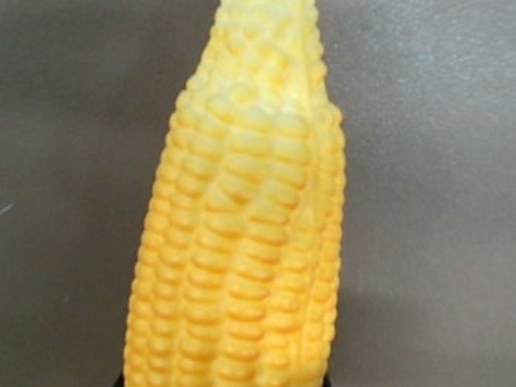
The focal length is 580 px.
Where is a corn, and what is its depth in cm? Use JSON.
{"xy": [232, 316], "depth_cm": 12.0}
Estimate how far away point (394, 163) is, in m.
0.156
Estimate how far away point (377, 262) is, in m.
0.163
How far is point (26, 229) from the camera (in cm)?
16.2
